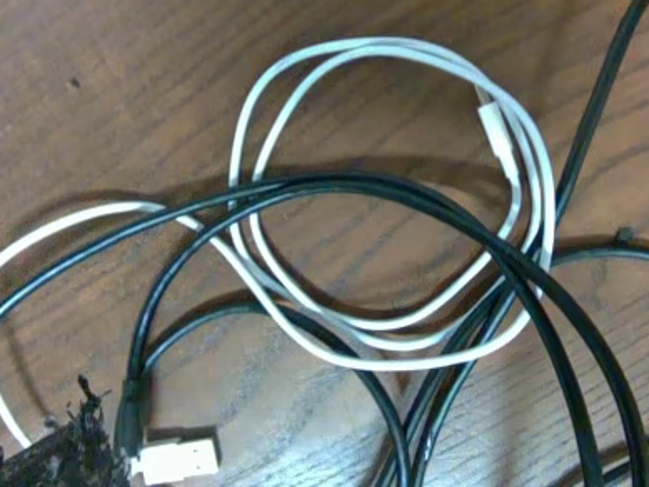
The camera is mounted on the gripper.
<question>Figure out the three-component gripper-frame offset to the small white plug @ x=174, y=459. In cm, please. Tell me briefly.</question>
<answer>It needs 6.9 cm to the left, 7.7 cm down and 7.2 cm forward.</answer>
